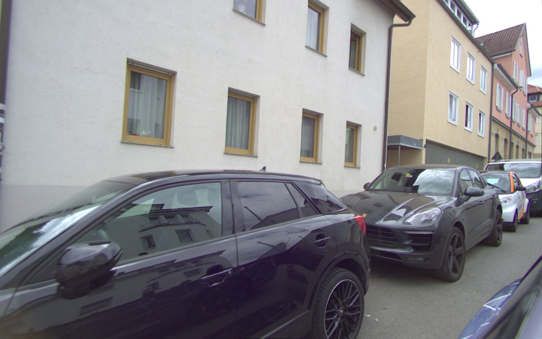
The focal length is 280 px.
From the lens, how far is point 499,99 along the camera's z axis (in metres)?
20.0

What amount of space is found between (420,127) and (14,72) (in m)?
13.6

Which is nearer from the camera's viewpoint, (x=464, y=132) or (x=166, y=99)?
(x=166, y=99)

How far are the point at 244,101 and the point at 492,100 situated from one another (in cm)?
2008

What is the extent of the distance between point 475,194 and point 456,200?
849 millimetres

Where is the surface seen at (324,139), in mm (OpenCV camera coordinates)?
(1587, -730, 7813)

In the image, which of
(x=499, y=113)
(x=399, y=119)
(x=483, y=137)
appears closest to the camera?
(x=399, y=119)

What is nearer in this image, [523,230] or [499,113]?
[523,230]

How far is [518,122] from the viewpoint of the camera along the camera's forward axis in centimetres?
2420

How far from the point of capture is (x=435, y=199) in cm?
408

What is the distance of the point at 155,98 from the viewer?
17.2ft

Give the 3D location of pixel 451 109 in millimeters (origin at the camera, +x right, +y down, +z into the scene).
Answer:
(9982, -2957, 15214)

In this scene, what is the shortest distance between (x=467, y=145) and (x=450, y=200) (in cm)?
1474

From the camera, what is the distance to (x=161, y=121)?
5.26 m

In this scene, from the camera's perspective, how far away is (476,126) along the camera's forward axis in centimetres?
1691

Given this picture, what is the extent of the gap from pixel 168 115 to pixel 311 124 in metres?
4.07

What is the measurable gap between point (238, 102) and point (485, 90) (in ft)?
61.4

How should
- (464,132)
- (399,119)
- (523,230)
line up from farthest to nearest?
(464,132) → (399,119) → (523,230)

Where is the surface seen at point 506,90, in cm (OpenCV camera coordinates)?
(1792, -548, 2102)

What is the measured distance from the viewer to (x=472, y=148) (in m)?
16.5

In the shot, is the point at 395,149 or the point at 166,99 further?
the point at 395,149

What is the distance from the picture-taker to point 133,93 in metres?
4.90

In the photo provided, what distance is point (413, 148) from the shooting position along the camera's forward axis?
1276 centimetres
